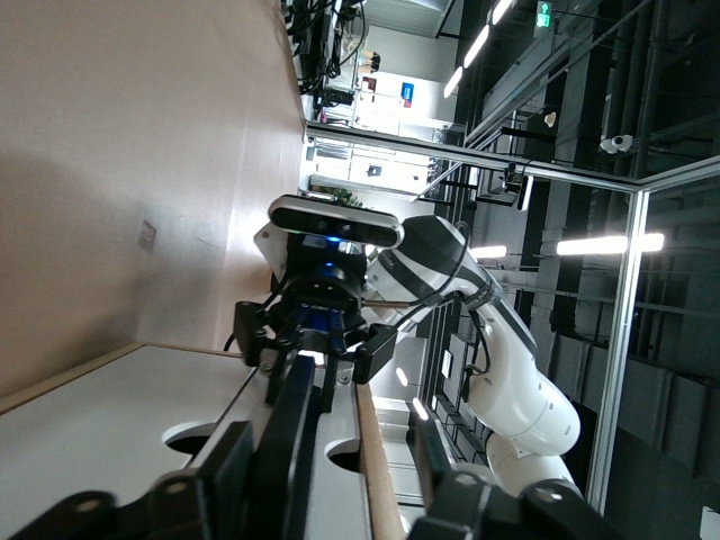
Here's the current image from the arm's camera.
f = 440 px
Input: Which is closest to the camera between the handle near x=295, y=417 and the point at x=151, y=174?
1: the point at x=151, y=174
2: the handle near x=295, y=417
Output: 2
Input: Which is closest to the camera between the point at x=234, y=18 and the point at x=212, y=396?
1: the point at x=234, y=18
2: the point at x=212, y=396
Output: 2
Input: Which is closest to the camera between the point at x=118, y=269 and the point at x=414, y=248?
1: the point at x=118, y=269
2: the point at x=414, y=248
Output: 1
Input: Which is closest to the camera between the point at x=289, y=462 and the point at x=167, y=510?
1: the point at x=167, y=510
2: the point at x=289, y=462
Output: 1
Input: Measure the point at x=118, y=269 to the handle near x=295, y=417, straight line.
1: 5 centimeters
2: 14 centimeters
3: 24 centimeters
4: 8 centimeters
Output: 3
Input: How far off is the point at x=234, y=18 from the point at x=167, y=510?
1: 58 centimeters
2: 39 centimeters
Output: 1
